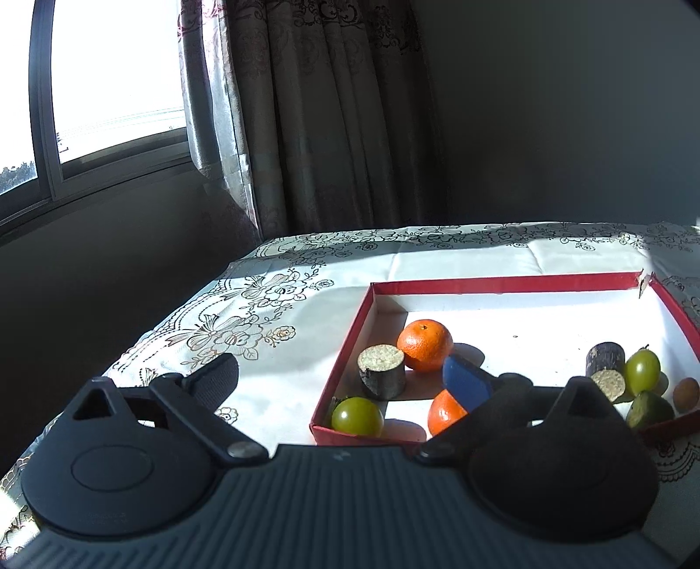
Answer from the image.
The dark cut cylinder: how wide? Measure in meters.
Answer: approx. 0.032 m
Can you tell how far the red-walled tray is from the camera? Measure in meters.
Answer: approx. 0.295 m
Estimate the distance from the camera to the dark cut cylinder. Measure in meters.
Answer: approx. 0.211 m
